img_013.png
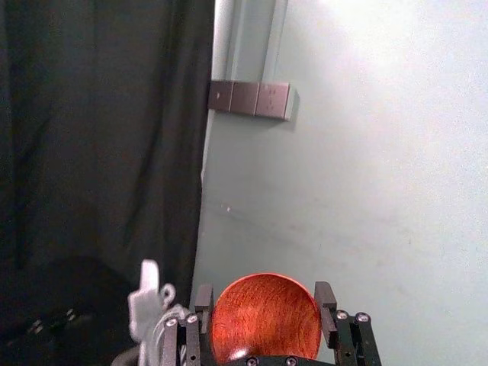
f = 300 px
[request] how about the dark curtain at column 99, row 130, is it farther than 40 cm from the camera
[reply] yes
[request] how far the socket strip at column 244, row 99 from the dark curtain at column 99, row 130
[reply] Looks like 39.0 cm.
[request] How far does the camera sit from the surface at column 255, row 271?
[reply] It's roughly 88.9 cm from the lens.
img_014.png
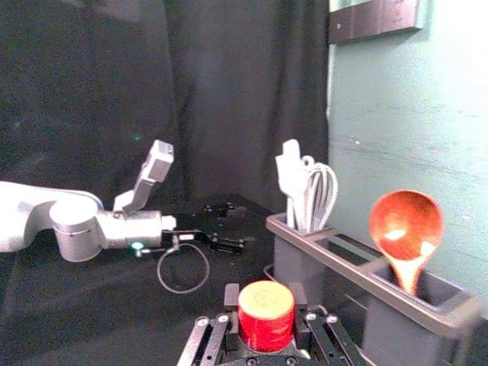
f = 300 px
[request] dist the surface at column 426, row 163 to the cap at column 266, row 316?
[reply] Around 77.9 cm, point to point.
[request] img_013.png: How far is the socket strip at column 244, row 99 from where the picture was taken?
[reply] The socket strip at column 244, row 99 sits about 82.5 cm away.
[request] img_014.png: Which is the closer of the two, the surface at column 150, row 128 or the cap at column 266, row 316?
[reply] The cap at column 266, row 316 is closest.
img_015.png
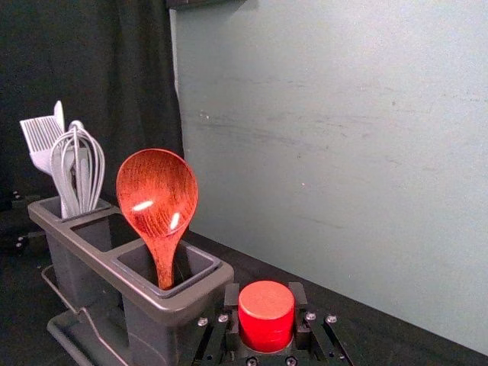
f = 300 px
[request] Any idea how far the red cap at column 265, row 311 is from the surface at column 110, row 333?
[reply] ~28.2 cm
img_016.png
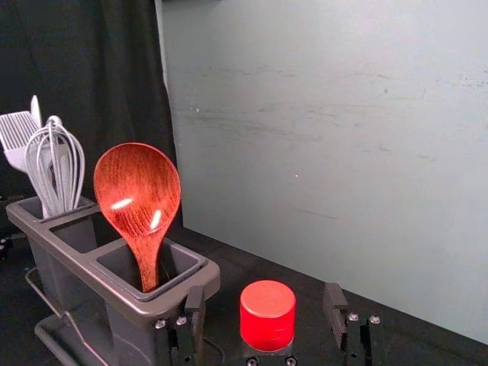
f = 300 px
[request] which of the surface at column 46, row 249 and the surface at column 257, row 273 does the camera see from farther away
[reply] The surface at column 257, row 273, by depth.
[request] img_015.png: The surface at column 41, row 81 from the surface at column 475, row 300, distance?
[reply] Around 107.9 cm.
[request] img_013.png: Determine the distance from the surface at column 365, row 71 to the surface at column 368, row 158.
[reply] About 20.0 cm, straight-line.
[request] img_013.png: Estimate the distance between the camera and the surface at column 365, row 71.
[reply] The camera is 68.5 cm from the surface at column 365, row 71.
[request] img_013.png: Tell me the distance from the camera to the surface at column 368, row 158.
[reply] 69.6 cm.
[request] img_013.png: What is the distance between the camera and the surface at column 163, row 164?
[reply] Close to 90.2 cm.
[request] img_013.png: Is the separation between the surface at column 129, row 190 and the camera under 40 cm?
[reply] no
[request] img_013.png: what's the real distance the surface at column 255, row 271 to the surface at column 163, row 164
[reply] Close to 42.1 cm.
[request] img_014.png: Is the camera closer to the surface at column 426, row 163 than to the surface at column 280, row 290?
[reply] no
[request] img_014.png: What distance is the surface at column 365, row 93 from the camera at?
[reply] The camera is 87.1 cm from the surface at column 365, row 93.
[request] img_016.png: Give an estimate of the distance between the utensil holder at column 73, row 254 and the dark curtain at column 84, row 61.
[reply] I get 73.3 cm.
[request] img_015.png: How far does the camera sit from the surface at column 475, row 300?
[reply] It's 59.1 cm away.
